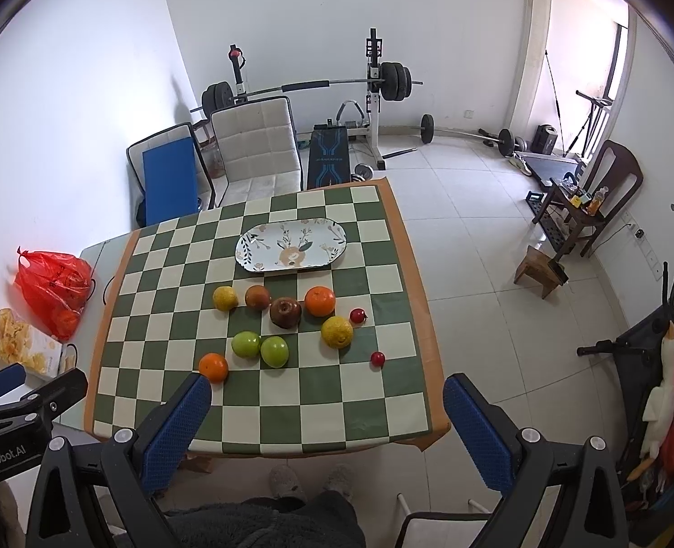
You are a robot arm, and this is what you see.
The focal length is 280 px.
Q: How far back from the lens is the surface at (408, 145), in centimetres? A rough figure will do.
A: 225 cm.
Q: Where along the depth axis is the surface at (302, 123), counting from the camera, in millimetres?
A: 2174 mm.
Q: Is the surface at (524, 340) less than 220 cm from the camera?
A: Yes.
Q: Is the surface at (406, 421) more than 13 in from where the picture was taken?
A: Yes.
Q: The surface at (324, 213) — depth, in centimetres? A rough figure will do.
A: 73 cm.
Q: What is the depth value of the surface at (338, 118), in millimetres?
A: 2068 mm.
